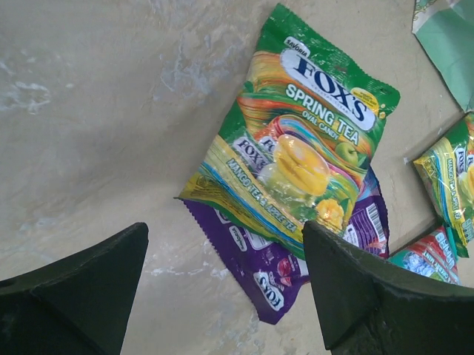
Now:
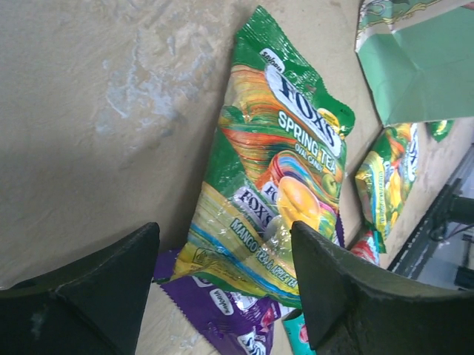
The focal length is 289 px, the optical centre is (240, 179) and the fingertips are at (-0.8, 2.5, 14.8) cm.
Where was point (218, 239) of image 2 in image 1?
[216, 171]
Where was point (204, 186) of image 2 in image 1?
[216, 135]
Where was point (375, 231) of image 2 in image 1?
[449, 228]
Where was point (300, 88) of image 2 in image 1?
[330, 69]
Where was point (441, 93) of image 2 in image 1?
out of view
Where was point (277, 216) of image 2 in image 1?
[272, 163]
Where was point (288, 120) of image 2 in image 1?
[298, 91]
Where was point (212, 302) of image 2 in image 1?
[232, 238]
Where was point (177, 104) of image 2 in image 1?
[211, 83]
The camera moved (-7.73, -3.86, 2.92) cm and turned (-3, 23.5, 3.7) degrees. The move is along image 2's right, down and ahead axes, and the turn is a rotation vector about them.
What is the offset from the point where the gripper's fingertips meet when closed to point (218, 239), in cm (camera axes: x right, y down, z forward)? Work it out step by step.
Match in image 1: (216, 171)
Lens distortion: small
Corrected for the turn = (216, 171) rotated by (3, -23.5, -3.7) degrees = (83, 160)
Shift in x = 83 - 218 = -135 px
Pixels from centre = 83 - 240 = -157 px
Depth = (focal length * move right - pixels from centre * move ahead) / shift = (289 * (-7.73) - (-157) * 2.92) / (-135) = (-2233.97 - (-458.44)) / (-135) = -1775.53 / (-135) = 13.2 cm
Right of the camera = (x - centre x) * depth / focal length = (218 - 240) * 13.2 / 289 = -1.0 cm
Down from the camera = (y - centre y) * depth / focal length = (239 - 179) * 13.2 / 289 = 2.7 cm
From the fingertips = (right, down, depth) - fingertips = (-1.0, 2.7, 13.2) - (-0.8, 2.5, 14.8) = (-0.2, 0.2, -1.6) cm
If I closed now, would that point be between the fingertips? maybe
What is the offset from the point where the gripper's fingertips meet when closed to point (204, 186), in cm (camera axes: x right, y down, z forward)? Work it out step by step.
Match in image 1: (216, 135)
Lens distortion: small
Corrected for the turn = (216, 135) rotated by (3, -23.5, -3.7) degrees = (80, 118)
Shift in x = 80 - 204 = -124 px
Pixels from centre = 80 - 240 = -160 px
Depth = (focal length * move right - pixels from centre * move ahead) / shift = (289 * (-7.73) - (-160) * 2.92) / (-124) = (-2233.97 - (-467.2)) / (-124) = -1766.77 / (-124) = 14.2 cm
Right of the camera = (x - centre x) * depth / focal length = (204 - 240) * 14.2 / 289 = -1.8 cm
Down from the camera = (y - centre y) * depth / focal length = (186 - 179) * 14.2 / 289 = 0.3 cm
From the fingertips = (right, down, depth) - fingertips = (-1.8, 0.3, 14.2) - (-0.8, 2.5, 14.8) = (-1.0, -2.2, -0.6) cm
If I closed now, would that point be between the fingertips? no
